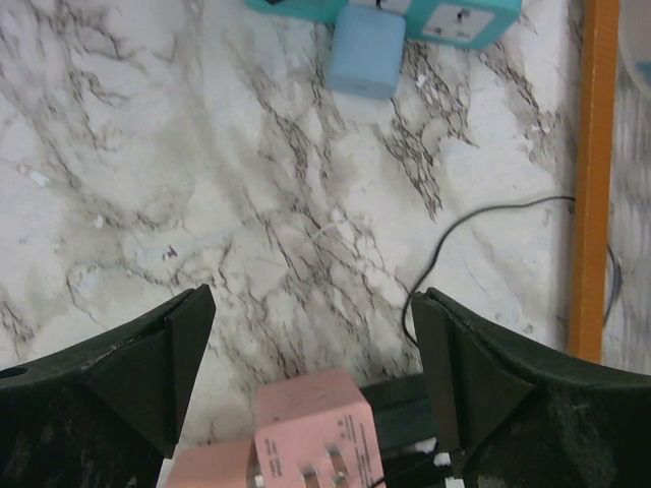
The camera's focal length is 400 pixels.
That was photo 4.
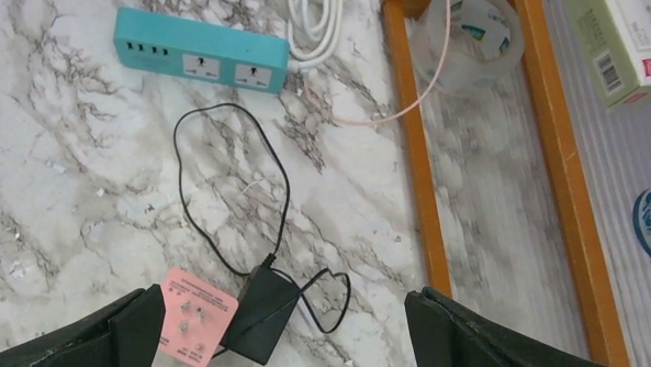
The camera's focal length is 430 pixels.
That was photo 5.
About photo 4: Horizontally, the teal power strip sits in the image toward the right.
